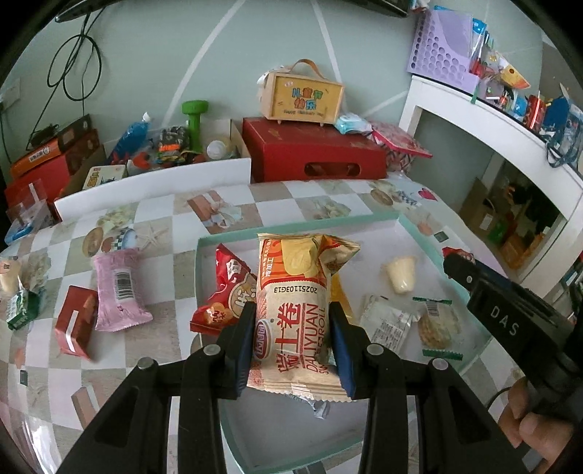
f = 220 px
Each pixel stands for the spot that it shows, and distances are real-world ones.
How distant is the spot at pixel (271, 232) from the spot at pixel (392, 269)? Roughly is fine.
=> around 15 cm
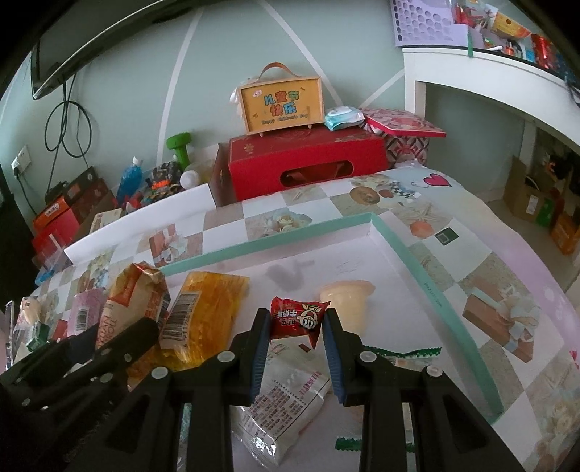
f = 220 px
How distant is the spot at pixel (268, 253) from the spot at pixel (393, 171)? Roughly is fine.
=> around 28 cm
